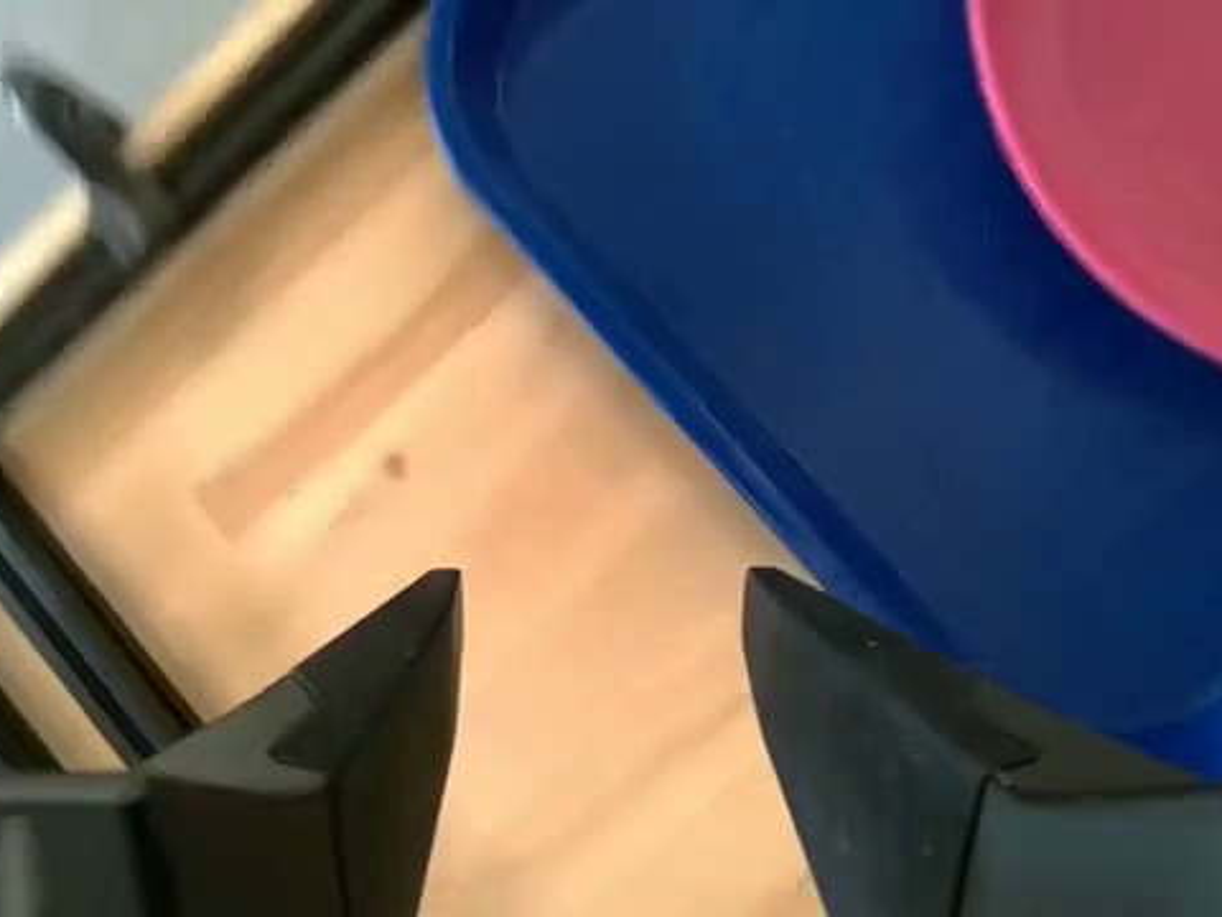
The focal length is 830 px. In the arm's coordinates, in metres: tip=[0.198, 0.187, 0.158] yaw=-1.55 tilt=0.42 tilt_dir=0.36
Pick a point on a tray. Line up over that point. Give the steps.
Tray: at (1060, 497)
Spot straight below the gripper: (645, 543)
Error right in the image ≈ 0.130 m
Error up in the image ≈ 0.014 m
Image right, in the arm's axes = (cos(yaw), sin(yaw)) = (cos(-1.55), sin(-1.55)) = (0.021, -1.000)
Image up, in the arm's axes = (-sin(yaw), cos(yaw)) = (1.000, 0.021)
Move = error right * image right + error up * image up = 0.130 * (0.021, -1.000) + 0.014 * (1.000, 0.021) = (0.017, -0.130) m
Target = tip + move = (0.198, 0.187) + (0.017, -0.130) = (0.215, 0.057) m
Length of the move = sqrt(0.017^2 + (-0.130)^2) = 0.131 m
Lined up already (within 0.02 m)? 0.131 >= 0.02, so no
